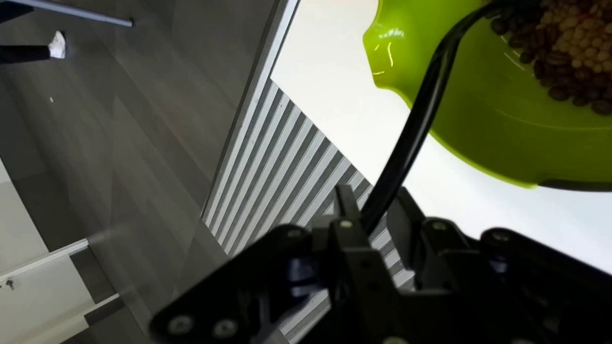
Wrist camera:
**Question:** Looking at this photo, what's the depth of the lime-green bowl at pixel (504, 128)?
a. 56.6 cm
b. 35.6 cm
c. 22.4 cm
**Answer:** c

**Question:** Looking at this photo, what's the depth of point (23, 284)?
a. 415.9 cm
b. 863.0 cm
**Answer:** a

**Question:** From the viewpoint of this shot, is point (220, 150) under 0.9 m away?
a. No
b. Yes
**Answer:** a

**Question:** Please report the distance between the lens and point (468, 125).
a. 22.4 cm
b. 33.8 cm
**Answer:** a

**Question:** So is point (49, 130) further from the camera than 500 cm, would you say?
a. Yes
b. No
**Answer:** b

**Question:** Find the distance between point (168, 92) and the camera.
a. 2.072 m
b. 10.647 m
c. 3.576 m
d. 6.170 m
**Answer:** a

